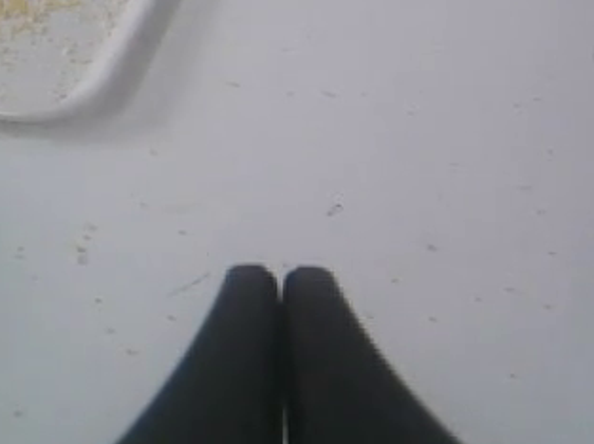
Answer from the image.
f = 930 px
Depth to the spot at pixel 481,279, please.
0.328 m
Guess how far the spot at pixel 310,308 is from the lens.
0.108 m
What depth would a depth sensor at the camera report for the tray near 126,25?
0.425 m
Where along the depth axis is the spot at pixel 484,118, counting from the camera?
0.391 m
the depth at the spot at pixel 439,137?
0.381 m
